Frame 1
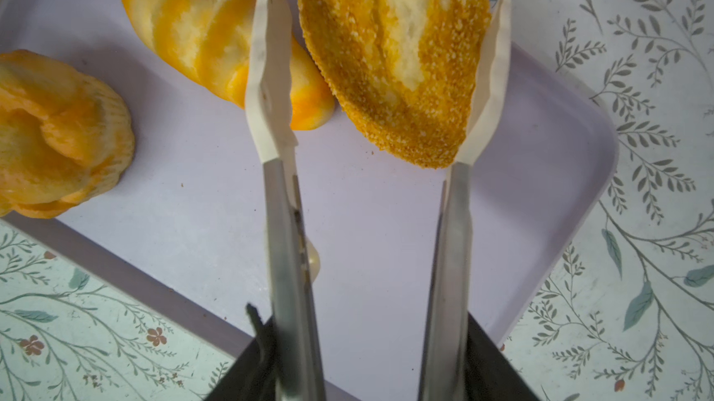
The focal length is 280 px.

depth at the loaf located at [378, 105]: 143 mm.
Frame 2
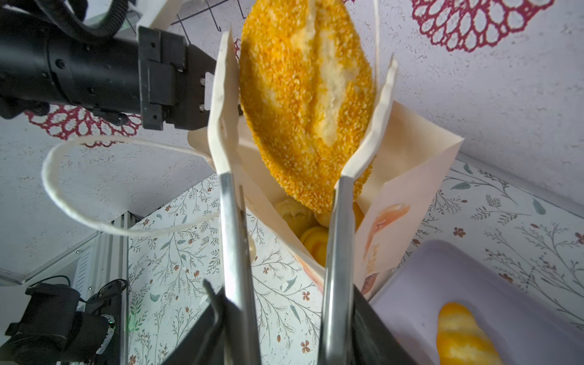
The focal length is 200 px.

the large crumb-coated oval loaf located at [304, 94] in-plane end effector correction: 10 mm to the right and 75 mm up.
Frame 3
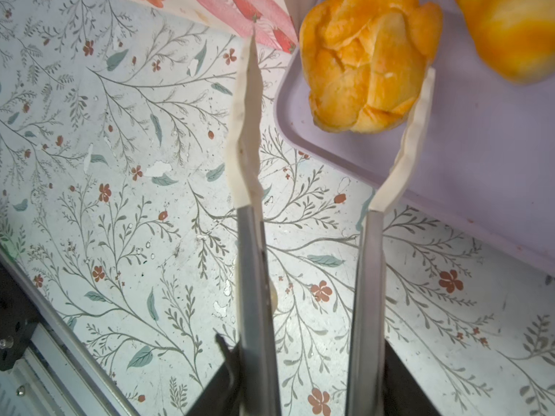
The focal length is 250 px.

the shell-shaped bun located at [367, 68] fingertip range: 138 mm.
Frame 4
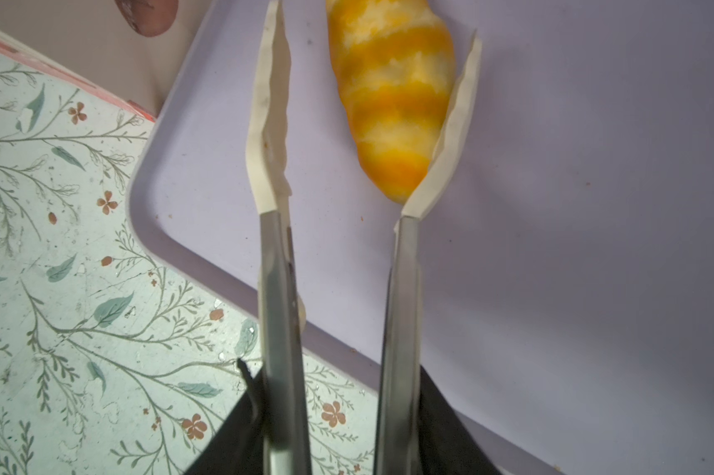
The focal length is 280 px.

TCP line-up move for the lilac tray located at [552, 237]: 117 mm to the right and 11 mm up.
